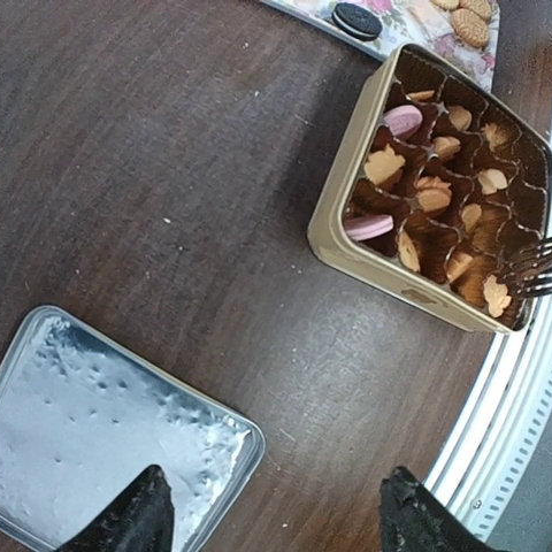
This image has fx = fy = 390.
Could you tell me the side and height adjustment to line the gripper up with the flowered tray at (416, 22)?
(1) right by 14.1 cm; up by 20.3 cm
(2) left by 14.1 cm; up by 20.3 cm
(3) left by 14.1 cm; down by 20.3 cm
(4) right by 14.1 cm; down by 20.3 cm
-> (1) right by 14.1 cm; up by 20.3 cm
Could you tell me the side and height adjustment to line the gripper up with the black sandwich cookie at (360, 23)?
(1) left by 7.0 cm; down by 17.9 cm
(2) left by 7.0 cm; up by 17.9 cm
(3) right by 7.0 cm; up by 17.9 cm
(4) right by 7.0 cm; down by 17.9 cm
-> (3) right by 7.0 cm; up by 17.9 cm
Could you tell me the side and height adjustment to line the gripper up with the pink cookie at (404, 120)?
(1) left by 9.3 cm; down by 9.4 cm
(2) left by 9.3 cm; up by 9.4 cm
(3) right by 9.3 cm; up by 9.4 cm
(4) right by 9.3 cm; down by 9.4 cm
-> (3) right by 9.3 cm; up by 9.4 cm
